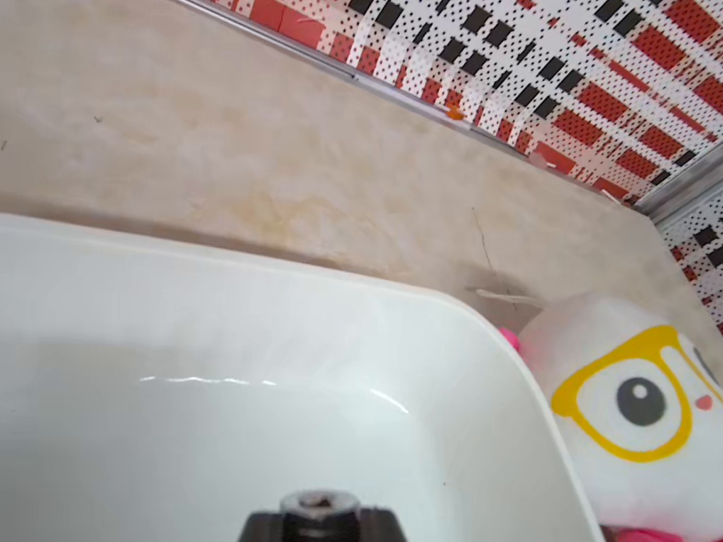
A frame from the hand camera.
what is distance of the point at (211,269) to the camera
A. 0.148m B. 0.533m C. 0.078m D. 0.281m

A. 0.148m

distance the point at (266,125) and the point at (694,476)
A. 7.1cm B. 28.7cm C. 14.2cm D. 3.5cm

B. 28.7cm

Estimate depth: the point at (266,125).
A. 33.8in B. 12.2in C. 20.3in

B. 12.2in

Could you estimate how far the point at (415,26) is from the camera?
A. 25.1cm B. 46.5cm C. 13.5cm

B. 46.5cm

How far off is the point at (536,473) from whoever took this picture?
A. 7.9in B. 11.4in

A. 7.9in

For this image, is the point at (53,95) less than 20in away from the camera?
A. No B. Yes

B. Yes

